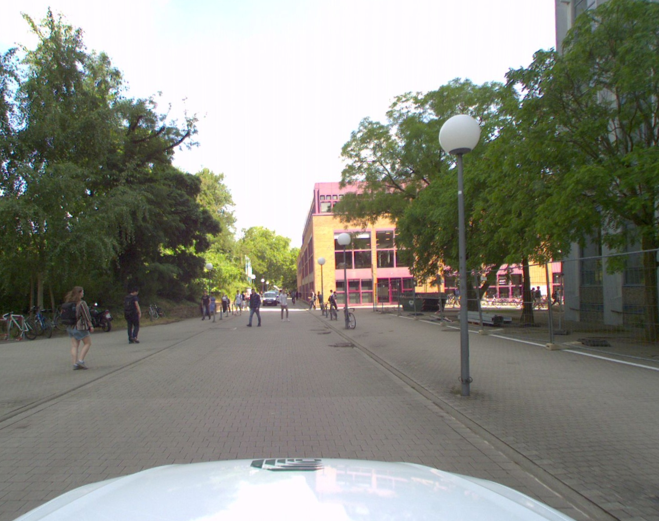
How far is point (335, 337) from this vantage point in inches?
594

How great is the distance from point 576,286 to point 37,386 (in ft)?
77.2

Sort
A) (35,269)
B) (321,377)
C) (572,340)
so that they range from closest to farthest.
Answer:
(321,377) < (572,340) < (35,269)

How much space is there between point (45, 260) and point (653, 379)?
1637 cm

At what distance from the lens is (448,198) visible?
1634 centimetres

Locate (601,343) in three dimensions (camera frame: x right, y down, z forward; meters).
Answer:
(6.01, 1.88, 10.40)

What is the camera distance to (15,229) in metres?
13.2

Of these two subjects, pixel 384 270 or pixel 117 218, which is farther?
pixel 384 270

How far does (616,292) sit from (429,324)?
8.68 metres

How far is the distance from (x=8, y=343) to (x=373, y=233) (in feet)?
114

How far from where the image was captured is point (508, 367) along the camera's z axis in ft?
26.9

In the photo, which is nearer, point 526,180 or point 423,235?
point 526,180

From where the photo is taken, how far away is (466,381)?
23.6 ft

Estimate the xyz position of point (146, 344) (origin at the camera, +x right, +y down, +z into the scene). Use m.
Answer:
(-5.75, 2.59, 12.81)

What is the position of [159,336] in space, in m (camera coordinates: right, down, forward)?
(-6.40, 2.81, 15.38)

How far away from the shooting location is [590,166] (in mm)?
8718

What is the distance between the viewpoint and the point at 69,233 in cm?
1559

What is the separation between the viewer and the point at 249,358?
33.3ft

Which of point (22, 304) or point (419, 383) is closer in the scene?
point (419, 383)

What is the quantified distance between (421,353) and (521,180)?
210 inches

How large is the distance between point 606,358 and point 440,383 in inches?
151

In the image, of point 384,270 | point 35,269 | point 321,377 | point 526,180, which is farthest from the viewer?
point 384,270

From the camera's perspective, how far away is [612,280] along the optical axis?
20.3 meters
